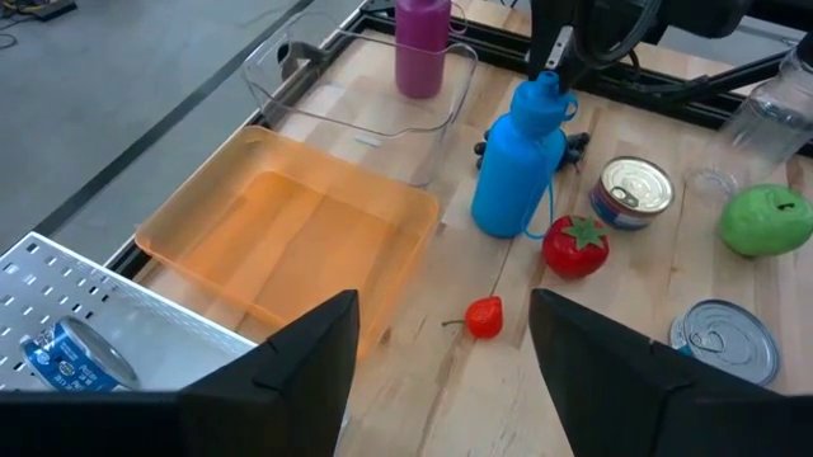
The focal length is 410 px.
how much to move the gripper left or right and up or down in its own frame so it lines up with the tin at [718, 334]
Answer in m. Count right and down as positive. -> [0.287, 0.172]
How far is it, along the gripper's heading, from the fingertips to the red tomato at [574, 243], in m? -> 0.291
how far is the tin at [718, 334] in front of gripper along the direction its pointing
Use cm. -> 24.1
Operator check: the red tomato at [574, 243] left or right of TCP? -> right
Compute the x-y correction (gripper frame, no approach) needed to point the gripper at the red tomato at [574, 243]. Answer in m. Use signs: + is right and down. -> [0.156, 0.097]
